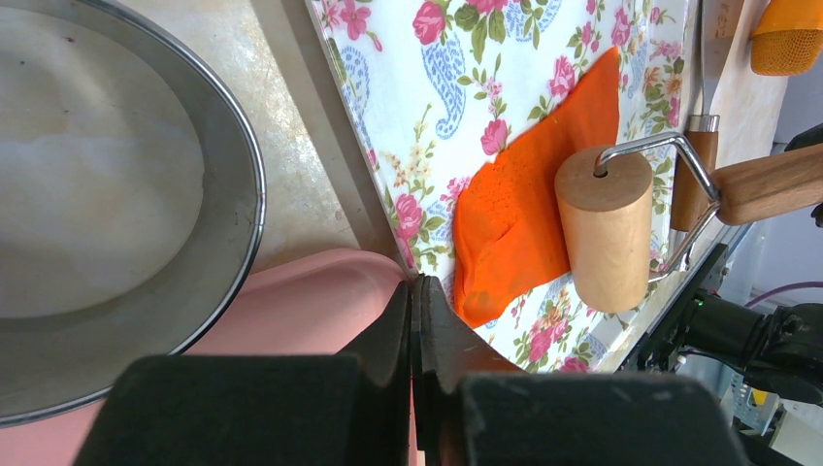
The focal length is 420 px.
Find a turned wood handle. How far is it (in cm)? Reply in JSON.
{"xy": [770, 186], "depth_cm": 19.4}
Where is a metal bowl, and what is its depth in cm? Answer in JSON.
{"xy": [67, 351], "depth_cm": 9.7}
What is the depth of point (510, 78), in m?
0.169
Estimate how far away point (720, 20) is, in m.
0.291
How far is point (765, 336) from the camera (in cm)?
40.0
